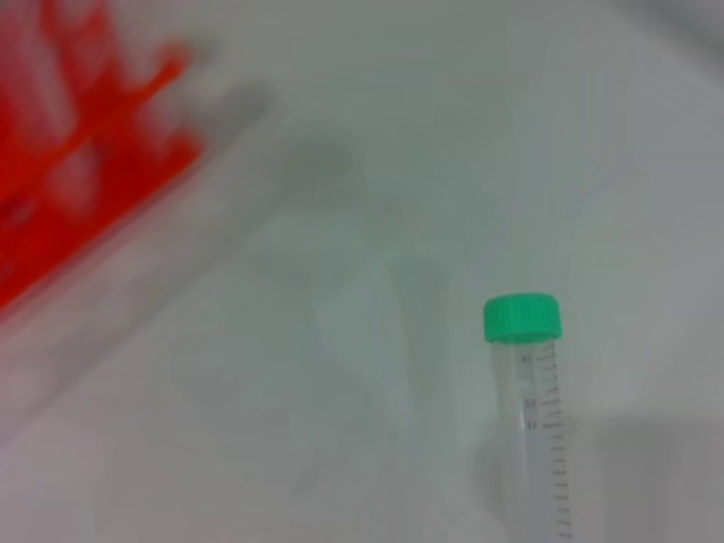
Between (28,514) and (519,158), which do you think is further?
(519,158)

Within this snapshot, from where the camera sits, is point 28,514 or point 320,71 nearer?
point 28,514

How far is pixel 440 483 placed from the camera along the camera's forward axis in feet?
0.877

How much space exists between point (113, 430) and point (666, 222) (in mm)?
266

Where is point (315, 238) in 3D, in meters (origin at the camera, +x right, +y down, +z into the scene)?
(-0.025, -0.016, 0.309)

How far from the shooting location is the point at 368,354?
28.8 cm

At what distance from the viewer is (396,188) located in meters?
0.325

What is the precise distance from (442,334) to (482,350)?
0.018 m

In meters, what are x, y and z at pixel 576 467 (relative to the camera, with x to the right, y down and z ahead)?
(0.083, 0.078, 0.277)

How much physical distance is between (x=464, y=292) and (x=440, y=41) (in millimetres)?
144

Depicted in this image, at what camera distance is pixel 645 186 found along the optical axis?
343 millimetres

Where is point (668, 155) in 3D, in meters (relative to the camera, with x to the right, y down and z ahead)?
(0.152, -0.060, 0.352)

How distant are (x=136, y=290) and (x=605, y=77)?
0.263 metres

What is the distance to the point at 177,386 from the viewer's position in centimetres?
27.3

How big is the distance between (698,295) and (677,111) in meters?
0.106

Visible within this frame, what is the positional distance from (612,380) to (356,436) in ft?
0.374

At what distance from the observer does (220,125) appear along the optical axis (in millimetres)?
329

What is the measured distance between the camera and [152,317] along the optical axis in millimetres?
285

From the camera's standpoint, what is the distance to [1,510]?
24.5 centimetres

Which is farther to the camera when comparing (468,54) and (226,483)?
(468,54)

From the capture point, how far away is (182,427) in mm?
266
